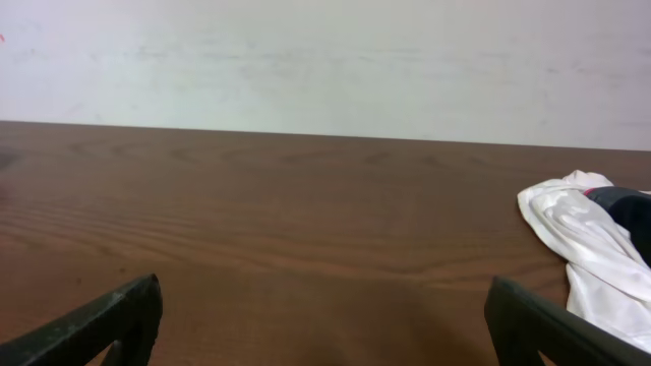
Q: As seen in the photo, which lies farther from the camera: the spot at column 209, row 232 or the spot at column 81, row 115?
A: The spot at column 81, row 115 is farther.
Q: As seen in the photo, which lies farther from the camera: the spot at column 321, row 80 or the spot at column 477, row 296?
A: The spot at column 321, row 80 is farther.
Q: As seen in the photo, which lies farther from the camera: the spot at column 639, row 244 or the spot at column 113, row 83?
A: The spot at column 113, row 83 is farther.
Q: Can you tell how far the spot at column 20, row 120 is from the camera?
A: Depth: 0.716 m.
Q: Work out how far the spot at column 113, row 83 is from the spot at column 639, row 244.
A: I'd say 0.823 m.
